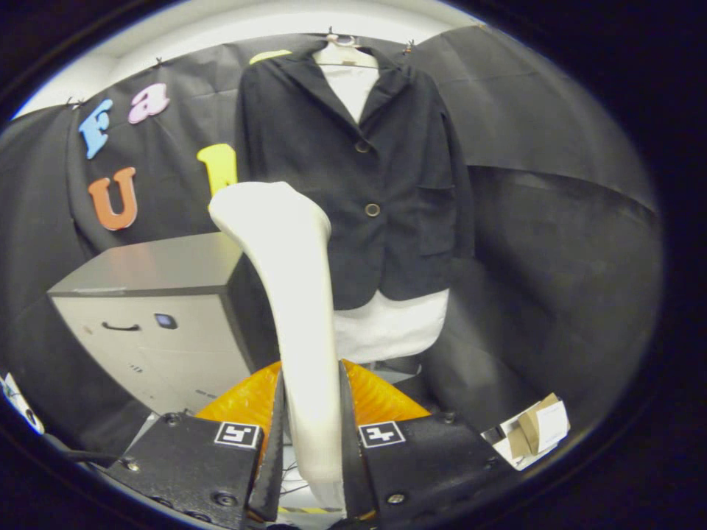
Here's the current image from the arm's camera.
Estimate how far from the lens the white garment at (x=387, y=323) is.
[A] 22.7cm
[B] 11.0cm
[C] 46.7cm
[C] 46.7cm
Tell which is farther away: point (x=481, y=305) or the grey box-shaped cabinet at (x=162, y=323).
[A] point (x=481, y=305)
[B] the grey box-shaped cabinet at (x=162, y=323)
[A] point (x=481, y=305)
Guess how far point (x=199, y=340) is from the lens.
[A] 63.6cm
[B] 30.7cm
[B] 30.7cm
